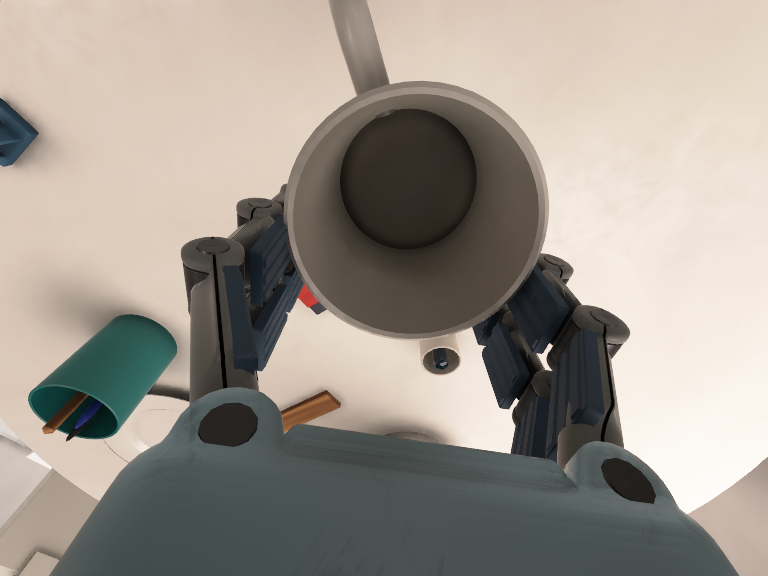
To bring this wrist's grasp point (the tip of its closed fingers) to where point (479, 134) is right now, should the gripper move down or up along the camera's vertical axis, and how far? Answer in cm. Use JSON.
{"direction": "up", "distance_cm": 5.3}

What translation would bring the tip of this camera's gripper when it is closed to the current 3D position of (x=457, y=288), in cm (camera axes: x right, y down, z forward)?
(2.6, 0.8, -0.1)

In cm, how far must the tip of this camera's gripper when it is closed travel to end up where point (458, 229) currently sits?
6.3

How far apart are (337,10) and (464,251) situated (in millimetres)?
107

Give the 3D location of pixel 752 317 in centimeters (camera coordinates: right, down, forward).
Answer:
(49.7, 4.0, 46.5)

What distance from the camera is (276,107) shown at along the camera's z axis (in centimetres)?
34.6

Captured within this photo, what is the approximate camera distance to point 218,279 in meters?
0.079

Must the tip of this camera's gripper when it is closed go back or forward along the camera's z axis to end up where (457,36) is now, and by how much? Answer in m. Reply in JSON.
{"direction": "forward", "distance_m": 0.163}

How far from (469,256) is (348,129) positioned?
7.6 cm

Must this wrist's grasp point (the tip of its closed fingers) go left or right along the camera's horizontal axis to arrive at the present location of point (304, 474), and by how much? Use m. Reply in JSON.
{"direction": "left", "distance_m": 0.016}

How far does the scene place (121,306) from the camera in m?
0.486

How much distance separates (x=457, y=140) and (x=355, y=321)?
4.42 inches

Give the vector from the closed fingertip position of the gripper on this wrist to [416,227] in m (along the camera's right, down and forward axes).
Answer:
(0.013, -0.027, 0.050)

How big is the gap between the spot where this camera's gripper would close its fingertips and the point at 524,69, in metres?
0.292

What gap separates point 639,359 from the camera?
511 mm

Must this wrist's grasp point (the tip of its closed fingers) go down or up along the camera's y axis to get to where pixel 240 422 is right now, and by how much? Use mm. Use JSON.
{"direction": "down", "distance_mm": 27}

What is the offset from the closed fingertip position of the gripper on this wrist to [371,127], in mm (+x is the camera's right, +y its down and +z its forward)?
(-12, -74, 28)

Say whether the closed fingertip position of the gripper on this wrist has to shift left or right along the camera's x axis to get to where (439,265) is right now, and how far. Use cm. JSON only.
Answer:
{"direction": "right", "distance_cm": 2.2}

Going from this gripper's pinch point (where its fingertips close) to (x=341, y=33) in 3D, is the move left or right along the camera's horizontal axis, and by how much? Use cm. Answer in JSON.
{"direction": "left", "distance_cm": 1.8}

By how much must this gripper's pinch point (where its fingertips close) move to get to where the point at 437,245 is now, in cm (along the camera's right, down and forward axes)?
(2.5, -1.7, 4.9)
